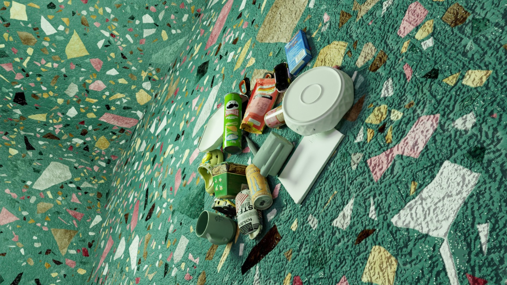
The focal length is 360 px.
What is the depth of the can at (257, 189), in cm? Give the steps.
Edges: (251, 163), (265, 209)
Actual size ≈ 14.1 cm
Size in pixels = √((265 - 251)² + (209 - 163)²) = 48 px
Depth = focal length · actual size / size in pixels = 360 · 14.1 / 48 = 105.8 cm
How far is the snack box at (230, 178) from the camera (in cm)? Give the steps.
Edges: (229, 162), (229, 199)
Actual size ≈ 12.0 cm
Size in pixels = 199 - 162 = 37 px
Depth = focal length · actual size / size in pixels = 360 · 12.0 / 37 = 116.8 cm
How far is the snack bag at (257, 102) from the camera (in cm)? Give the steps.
Edges: (270, 78), (249, 132)
Actual size ≈ 20.2 cm
Size in pixels = √((270 - 249)² + (132 - 78)²) = 58 px
Depth = focal length · actual size / size in pixels = 360 · 20.2 / 58 = 125.4 cm
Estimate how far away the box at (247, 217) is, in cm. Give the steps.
Edges: (242, 190), (254, 238)
Actual size ≈ 14.6 cm
Size in pixels = √((254 - 242)² + (238 - 190)²) = 49 px
Depth = focal length · actual size / size in pixels = 360 · 14.6 / 49 = 107.3 cm
